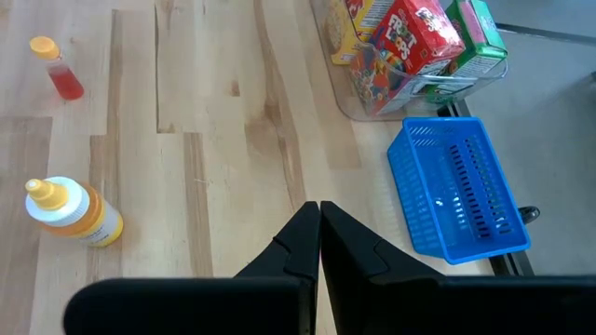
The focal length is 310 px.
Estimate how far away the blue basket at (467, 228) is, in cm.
34.5
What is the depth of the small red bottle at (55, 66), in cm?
26.8
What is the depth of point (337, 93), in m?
0.386
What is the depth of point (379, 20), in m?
0.329
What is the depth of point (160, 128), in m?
0.303
